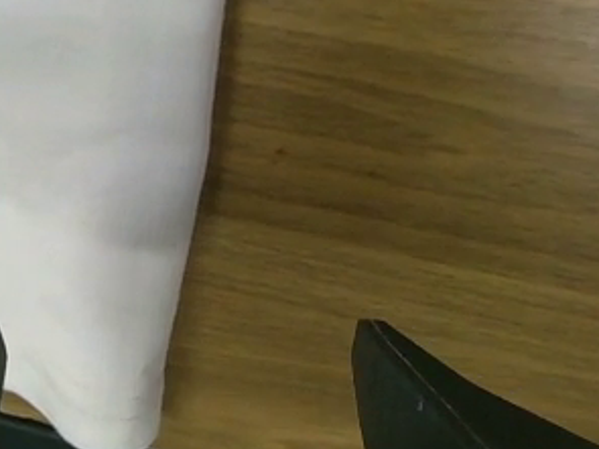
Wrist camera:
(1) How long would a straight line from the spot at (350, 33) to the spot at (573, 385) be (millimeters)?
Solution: Approximately 98 mm
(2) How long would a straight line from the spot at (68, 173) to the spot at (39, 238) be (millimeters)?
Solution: Approximately 19 mm
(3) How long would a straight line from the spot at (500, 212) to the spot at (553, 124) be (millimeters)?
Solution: Approximately 21 mm
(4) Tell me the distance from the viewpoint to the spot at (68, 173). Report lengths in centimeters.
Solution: Approximately 17 cm
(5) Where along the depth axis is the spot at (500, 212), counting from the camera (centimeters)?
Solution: Approximately 17 cm
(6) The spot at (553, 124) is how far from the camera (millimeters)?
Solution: Approximately 157 mm
